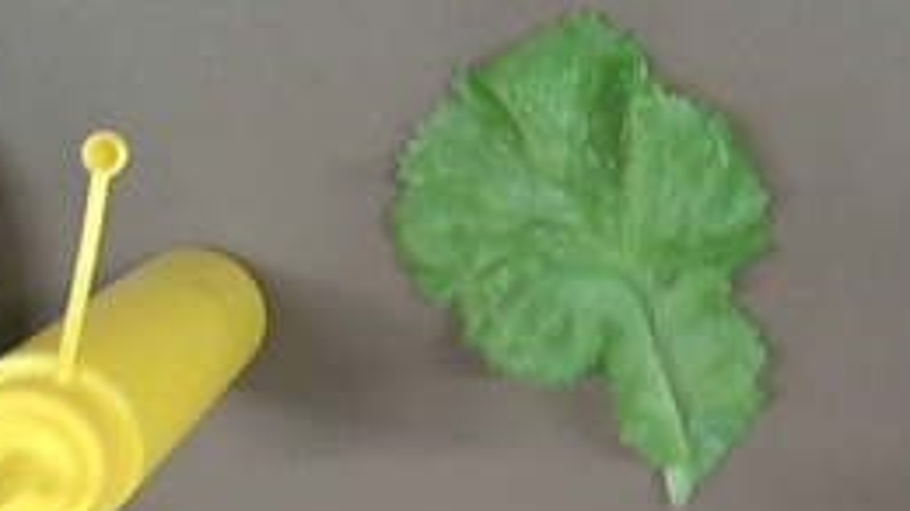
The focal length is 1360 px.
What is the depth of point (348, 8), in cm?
44.2
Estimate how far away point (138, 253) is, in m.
0.47
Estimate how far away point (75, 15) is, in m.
0.44
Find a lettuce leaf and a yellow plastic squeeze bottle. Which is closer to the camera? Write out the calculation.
Lettuce leaf: pixel (575, 211), depth ≈ 45.3 cm
Yellow plastic squeeze bottle: pixel (71, 414), depth ≈ 33.2 cm
Depths: 33.2 < 45.3
Answer: yellow plastic squeeze bottle
